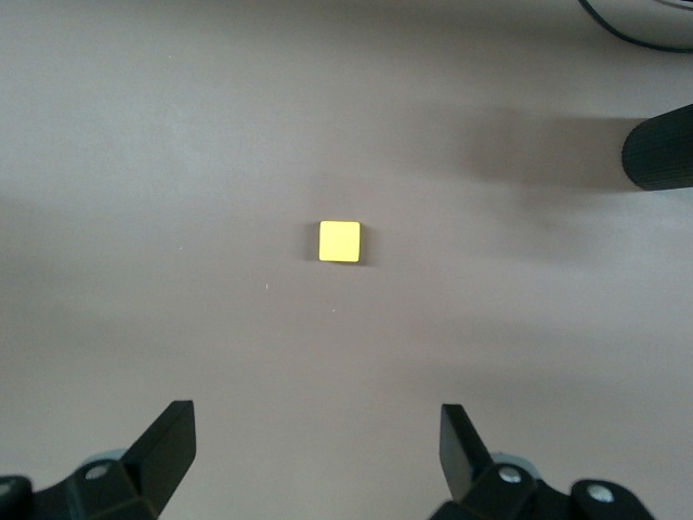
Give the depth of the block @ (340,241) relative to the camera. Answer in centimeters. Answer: 52.2
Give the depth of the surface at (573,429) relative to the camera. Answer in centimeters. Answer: 59.4
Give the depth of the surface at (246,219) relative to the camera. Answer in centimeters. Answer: 57.5
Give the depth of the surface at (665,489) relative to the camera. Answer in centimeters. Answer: 59.9
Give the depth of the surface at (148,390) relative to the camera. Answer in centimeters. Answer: 60.1
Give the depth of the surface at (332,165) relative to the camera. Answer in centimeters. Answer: 56.6
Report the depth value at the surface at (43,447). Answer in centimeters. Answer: 61.2
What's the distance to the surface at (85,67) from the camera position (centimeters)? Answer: 56.0
